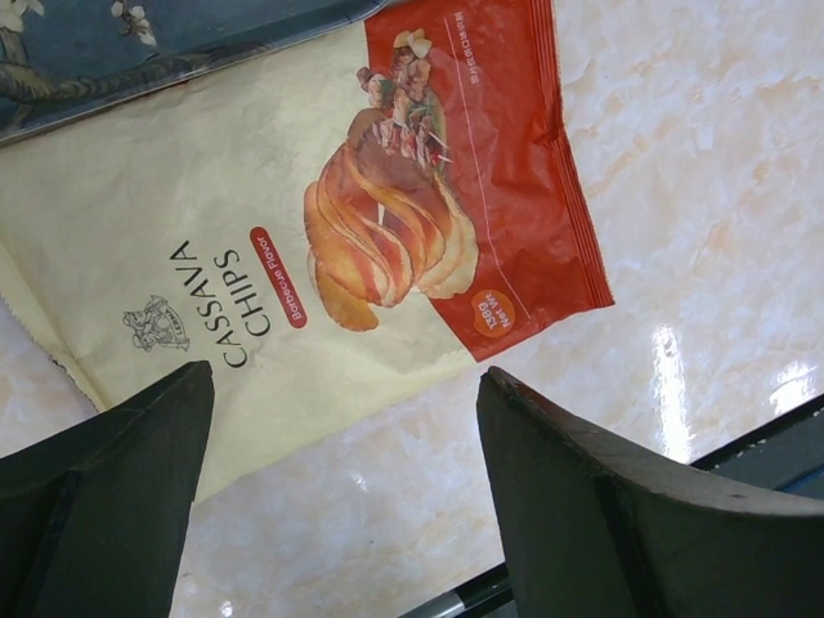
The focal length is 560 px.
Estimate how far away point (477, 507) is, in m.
0.381
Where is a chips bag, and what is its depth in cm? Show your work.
Position in the image: (305, 222)
Edge pixels: (41, 343), (570, 157)
Apparent size = sqrt((570 - 41)**2 + (343 - 157)**2) = 561 px
Actual size ~ 28.8 cm
Distance from the camera = focal length * actual size / apparent size = 560 * 28.8 / 561 = 28.7 cm
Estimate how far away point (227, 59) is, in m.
0.241
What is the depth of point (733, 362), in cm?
40.8
